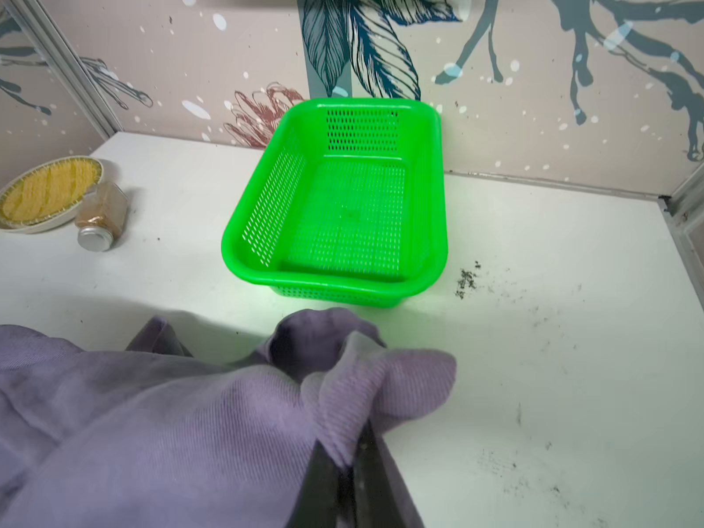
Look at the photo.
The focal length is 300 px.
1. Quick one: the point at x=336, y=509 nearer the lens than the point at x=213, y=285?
yes
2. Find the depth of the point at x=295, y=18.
47.5 cm
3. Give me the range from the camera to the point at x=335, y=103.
53.0 cm
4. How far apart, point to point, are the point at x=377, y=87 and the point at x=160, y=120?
53.4 cm
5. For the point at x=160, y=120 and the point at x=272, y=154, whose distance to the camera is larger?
the point at x=160, y=120
